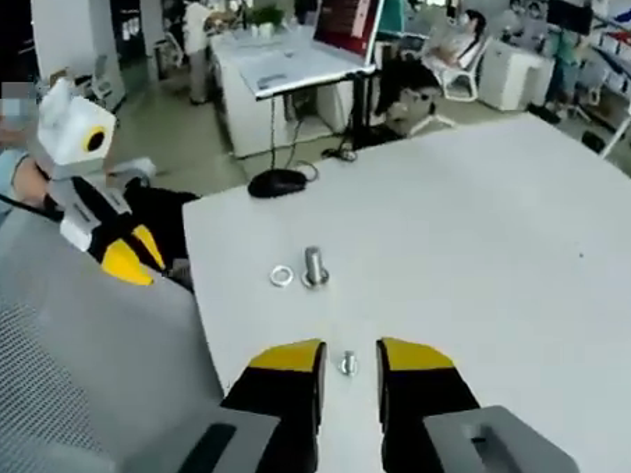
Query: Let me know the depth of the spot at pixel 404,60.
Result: ~2.01 metres
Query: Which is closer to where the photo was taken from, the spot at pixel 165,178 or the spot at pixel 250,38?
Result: the spot at pixel 165,178
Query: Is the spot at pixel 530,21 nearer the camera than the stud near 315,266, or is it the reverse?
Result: the stud near 315,266
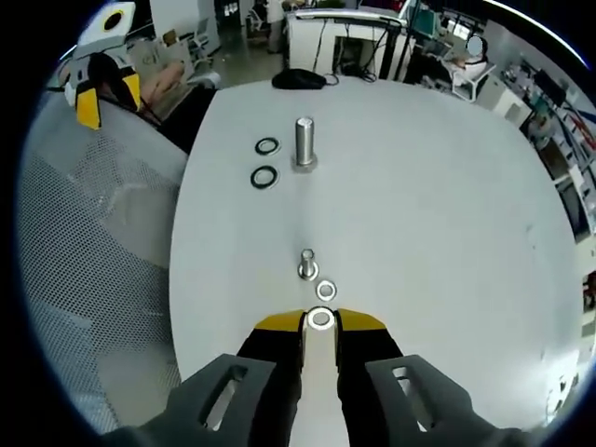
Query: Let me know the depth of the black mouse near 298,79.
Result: ~0.31 metres
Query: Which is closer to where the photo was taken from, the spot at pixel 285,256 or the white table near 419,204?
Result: the spot at pixel 285,256
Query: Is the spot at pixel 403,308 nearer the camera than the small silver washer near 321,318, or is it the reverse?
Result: the small silver washer near 321,318
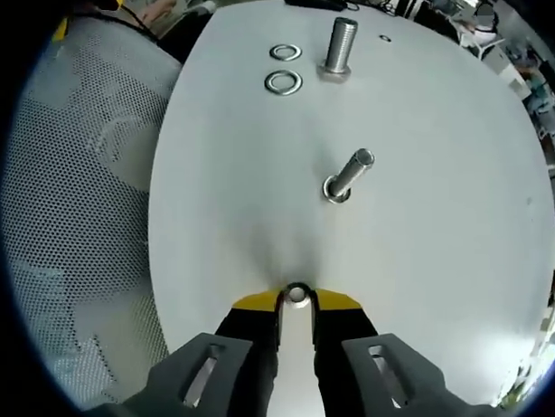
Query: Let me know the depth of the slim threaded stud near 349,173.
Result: ~0.09 metres
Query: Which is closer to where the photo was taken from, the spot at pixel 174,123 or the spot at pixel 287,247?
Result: the spot at pixel 287,247
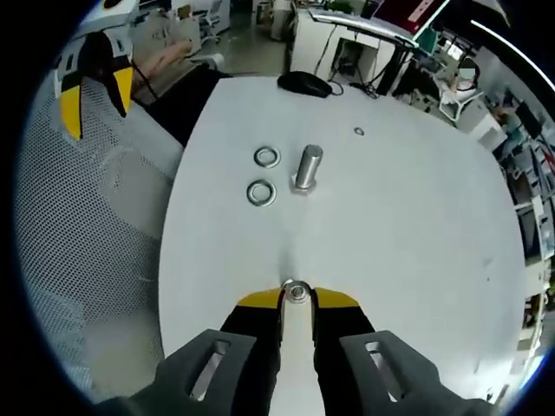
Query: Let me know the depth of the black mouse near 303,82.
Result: ~0.29 metres
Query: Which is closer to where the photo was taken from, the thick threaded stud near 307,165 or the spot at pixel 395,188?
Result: the thick threaded stud near 307,165
